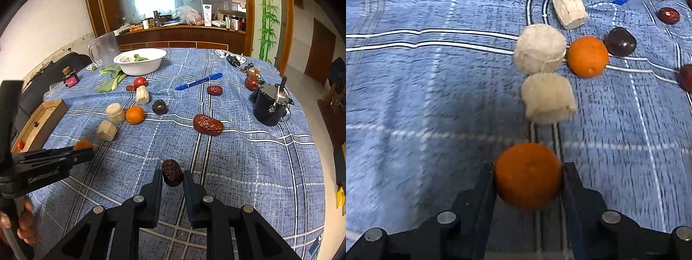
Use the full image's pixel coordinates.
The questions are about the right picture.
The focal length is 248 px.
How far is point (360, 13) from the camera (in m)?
0.184
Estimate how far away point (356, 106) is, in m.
0.141
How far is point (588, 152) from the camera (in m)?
0.159
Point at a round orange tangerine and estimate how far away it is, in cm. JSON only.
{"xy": [528, 176], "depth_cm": 10.4}
